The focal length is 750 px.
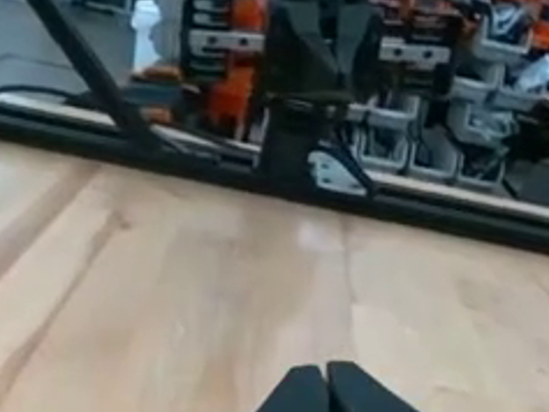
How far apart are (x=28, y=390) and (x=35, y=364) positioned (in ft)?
0.08

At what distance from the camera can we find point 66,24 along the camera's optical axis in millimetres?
718

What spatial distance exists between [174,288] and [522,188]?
1918 mm

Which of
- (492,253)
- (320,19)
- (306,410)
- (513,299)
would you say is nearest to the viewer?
(306,410)

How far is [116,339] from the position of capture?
0.44 metres

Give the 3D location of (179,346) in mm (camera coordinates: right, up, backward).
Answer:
(-58, -85, -447)

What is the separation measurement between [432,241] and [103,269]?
0.34 meters

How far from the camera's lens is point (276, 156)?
748mm

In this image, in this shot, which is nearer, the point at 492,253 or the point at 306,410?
the point at 306,410

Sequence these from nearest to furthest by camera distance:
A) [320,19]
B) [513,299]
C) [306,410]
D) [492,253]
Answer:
[306,410] → [320,19] → [513,299] → [492,253]

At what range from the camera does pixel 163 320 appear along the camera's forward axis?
18.51 inches

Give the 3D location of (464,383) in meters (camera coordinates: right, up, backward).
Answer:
(0.121, -0.114, -0.479)

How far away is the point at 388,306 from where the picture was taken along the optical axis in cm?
56.3

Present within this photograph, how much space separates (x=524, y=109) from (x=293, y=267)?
1.96 m

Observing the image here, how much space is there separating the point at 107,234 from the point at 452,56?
0.28 m

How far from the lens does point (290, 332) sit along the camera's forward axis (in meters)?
0.49

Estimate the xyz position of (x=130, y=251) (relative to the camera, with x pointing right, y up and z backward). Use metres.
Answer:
(-0.108, -0.035, -0.560)

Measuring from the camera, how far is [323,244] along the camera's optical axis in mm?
663

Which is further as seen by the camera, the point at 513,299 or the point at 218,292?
the point at 513,299

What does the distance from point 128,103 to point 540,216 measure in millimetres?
453

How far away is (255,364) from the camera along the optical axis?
1.462ft

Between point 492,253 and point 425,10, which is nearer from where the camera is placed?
point 425,10

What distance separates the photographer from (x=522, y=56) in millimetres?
2289
